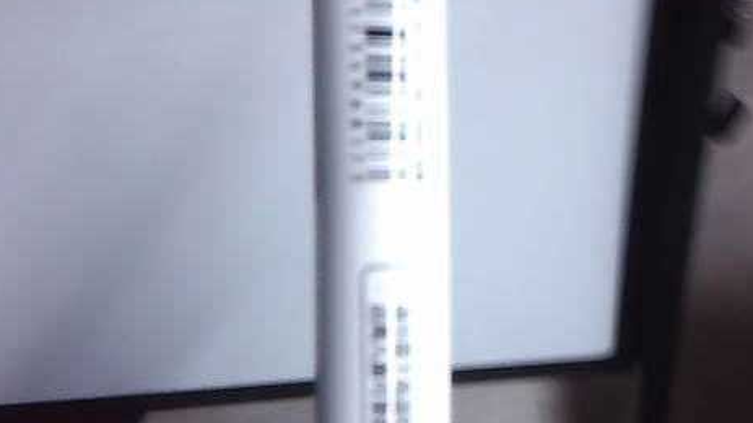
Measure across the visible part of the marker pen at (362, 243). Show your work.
Actual size ~ 1.4 cm
Edges: (315, 243), (449, 244)
Size in the image = sqrt((449 - 315)**2 + (244 - 243)**2) = 134 px
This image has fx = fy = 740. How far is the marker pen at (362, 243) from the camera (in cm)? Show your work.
Depth = focal length * actual size / size in the image = 740 * 1.4 / 134 = 7.7 cm
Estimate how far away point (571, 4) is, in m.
0.353
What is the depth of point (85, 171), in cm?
39.4
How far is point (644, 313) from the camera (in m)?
0.458
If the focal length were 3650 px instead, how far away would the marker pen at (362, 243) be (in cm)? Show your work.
Depth = focal length * actual size / size in the image = 3650 * 1.4 / 134 = 38.1 cm
